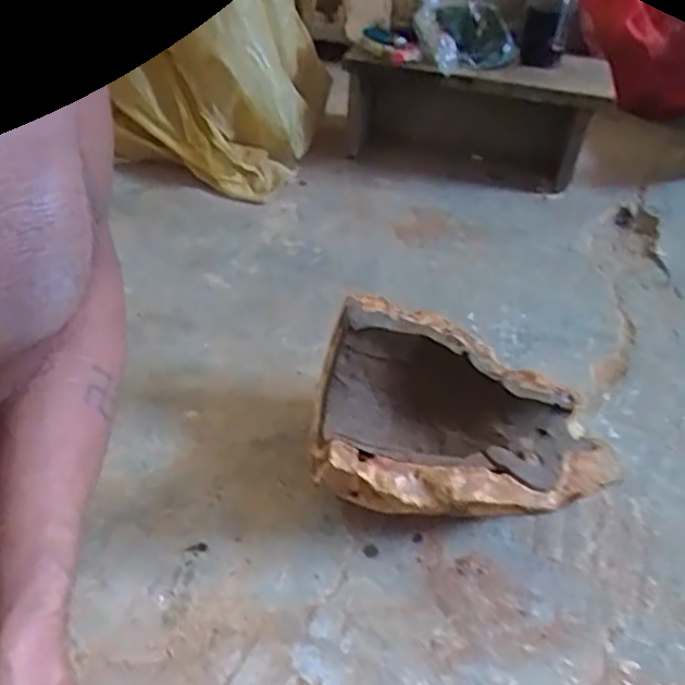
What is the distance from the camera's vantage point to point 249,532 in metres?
0.509

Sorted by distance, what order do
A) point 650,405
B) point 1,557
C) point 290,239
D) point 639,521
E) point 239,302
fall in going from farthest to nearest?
point 290,239 > point 239,302 > point 650,405 > point 639,521 > point 1,557

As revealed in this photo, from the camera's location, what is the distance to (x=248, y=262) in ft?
2.638

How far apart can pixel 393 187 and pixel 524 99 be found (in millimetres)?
225

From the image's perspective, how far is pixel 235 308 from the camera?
29.25 inches

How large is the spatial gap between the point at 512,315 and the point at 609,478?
280 mm

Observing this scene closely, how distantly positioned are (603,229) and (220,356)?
0.623 meters

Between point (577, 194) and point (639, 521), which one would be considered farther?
point (577, 194)

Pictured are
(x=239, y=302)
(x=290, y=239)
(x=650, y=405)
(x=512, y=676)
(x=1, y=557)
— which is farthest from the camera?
(x=290, y=239)

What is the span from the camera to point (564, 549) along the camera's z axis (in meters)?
0.514

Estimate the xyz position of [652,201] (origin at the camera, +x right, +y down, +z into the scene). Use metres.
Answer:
(0.488, -0.221, 1.032)

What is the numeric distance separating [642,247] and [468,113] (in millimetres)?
319

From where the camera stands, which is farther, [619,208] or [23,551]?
[619,208]

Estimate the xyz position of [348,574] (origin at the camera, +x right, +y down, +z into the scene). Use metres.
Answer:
(0.004, 0.170, 0.481)

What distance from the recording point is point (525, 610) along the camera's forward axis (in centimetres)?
47.0

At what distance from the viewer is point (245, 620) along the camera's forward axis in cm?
45.5

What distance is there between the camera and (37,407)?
32.4 centimetres

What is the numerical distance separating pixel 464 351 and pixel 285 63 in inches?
23.89

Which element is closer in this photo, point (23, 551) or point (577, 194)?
point (23, 551)

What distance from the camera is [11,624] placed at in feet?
0.858

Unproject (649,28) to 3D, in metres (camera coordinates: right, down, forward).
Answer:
(0.581, -0.594, 1.243)

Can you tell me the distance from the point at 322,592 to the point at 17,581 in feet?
0.802

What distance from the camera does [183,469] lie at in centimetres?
55.4
